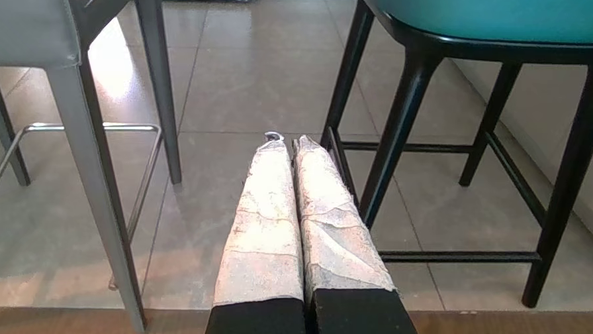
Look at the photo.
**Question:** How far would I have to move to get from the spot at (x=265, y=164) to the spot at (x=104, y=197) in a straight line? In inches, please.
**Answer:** about 20.2in

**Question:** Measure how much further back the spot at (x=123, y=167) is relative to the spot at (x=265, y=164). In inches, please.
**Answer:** about 39.1in

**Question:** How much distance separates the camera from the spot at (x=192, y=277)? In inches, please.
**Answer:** about 34.5in

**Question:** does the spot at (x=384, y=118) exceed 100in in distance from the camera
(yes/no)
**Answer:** no

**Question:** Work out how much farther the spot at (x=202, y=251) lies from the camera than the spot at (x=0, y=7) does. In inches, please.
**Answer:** about 21.0in

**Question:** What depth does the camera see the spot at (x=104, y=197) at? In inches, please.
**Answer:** about 22.2in

